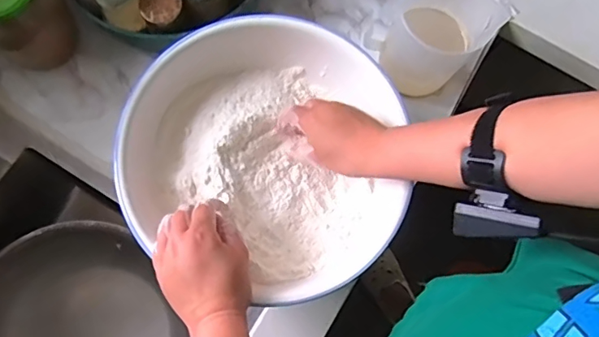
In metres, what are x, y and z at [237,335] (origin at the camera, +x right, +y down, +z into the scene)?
(-0.056, 0.152, 0.439)

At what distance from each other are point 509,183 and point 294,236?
264 mm

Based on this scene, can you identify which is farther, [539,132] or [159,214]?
[159,214]

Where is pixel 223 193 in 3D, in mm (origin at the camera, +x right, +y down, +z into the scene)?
(-87, 29, 562)

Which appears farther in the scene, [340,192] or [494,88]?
[494,88]

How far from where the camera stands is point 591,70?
28.65 inches

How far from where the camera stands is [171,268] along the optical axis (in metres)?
0.466

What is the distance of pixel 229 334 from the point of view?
0.433 metres

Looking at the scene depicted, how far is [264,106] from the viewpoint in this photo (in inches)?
24.07

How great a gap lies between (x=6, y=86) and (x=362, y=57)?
47.9 cm

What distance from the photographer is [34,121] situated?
637mm

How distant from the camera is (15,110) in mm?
642

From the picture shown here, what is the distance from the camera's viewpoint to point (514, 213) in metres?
0.408

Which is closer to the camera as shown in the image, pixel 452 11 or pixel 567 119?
pixel 567 119

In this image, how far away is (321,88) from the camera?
2.098 feet

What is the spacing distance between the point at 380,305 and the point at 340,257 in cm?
82.2

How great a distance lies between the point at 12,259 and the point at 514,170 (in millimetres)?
652

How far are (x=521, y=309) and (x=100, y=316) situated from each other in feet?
2.048

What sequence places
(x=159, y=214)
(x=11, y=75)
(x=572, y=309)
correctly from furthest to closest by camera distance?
(x=11, y=75) > (x=159, y=214) > (x=572, y=309)

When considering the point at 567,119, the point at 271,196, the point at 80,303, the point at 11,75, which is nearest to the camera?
the point at 567,119

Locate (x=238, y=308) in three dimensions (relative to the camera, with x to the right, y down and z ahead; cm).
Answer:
(-5.9, 13.5, 46.8)

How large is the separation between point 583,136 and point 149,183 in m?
0.418

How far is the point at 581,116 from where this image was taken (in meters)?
0.348
